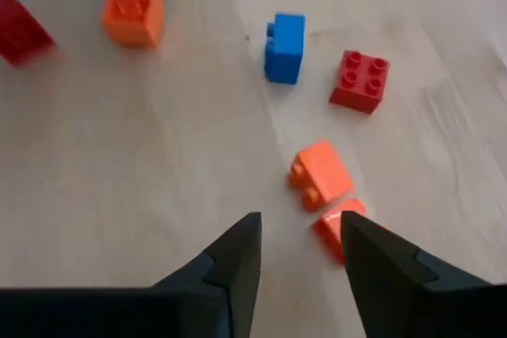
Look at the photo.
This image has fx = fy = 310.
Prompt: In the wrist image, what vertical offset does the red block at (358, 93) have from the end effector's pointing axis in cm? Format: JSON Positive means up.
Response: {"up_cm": 3.3}

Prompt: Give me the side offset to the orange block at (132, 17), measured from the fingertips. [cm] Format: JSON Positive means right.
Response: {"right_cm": -10.3}

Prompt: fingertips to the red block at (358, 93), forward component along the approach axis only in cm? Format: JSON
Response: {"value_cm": 10.5}

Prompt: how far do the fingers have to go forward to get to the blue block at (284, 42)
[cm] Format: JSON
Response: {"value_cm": 11.0}

